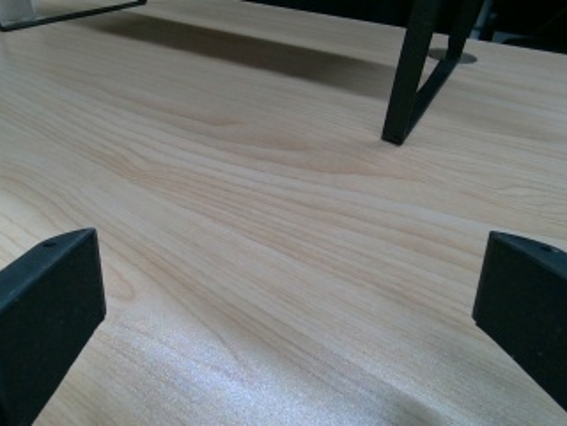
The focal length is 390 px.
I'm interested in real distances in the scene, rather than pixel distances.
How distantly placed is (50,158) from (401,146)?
24.8 centimetres

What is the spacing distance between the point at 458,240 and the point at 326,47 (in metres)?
0.358

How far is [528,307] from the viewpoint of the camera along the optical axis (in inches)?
3.35

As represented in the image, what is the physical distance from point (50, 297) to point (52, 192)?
0.177 metres

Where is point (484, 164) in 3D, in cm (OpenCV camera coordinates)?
(14.1, -3.4, 28.2)

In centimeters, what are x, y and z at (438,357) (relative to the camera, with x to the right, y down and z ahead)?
(6.1, 5.7, 15.6)

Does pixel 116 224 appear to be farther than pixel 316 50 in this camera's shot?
No

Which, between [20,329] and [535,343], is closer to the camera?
[20,329]

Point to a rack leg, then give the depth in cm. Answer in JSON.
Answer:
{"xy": [410, 80], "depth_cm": 26.9}

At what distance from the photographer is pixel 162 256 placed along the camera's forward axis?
0.184m

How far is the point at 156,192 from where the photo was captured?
22.4 cm

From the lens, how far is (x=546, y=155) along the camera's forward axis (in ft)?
0.980

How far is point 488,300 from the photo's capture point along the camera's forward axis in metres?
0.096

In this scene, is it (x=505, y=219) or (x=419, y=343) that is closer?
(x=419, y=343)

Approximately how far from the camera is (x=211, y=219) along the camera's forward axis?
0.210m

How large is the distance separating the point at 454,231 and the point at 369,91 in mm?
204

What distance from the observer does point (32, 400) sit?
6.2cm

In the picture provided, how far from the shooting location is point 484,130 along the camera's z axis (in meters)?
0.327
